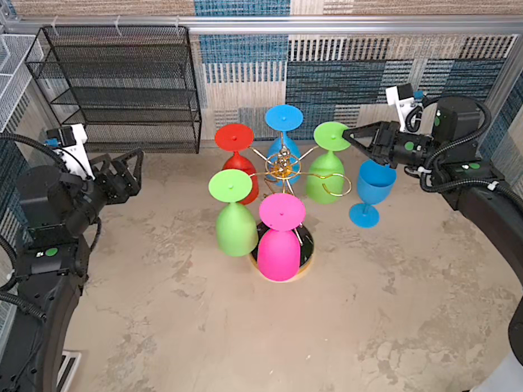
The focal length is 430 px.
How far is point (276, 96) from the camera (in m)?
1.151
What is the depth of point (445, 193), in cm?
66.0
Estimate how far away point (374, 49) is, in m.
1.047
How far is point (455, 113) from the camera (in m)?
0.648
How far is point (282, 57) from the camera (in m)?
1.062
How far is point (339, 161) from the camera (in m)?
0.876
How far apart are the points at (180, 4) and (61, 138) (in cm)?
46.7
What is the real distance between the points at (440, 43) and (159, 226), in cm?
81.6
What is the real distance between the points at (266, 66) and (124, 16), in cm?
35.4
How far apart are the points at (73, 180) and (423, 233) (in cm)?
79.0
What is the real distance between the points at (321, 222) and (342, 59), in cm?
41.0
